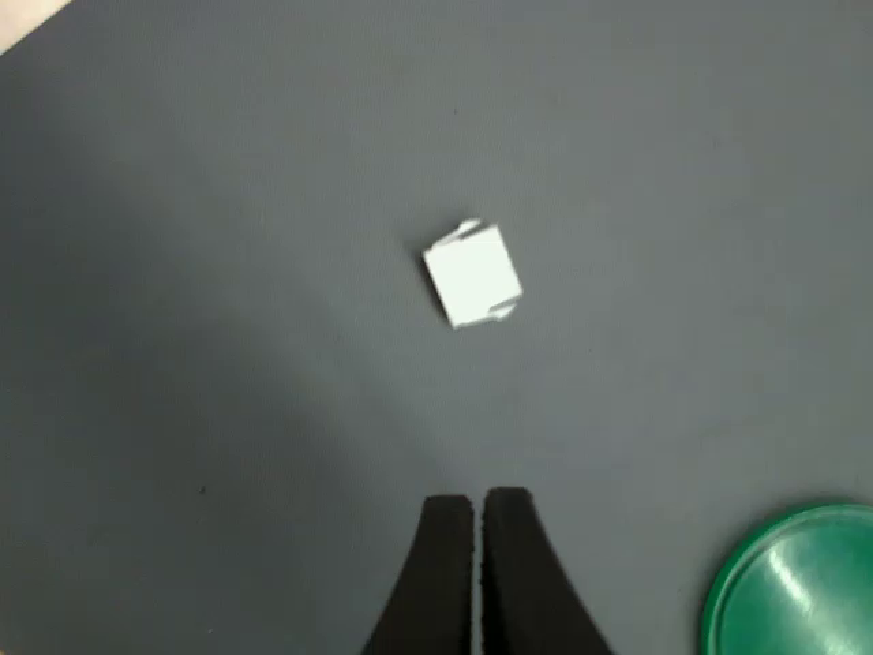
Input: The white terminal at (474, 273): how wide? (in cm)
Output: 2.6 centimetres
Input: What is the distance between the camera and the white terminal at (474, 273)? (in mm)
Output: 247 millimetres
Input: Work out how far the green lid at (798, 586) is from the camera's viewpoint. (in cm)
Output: 27.7 centimetres
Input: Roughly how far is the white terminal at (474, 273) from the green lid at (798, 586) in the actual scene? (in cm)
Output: 15.2 centimetres
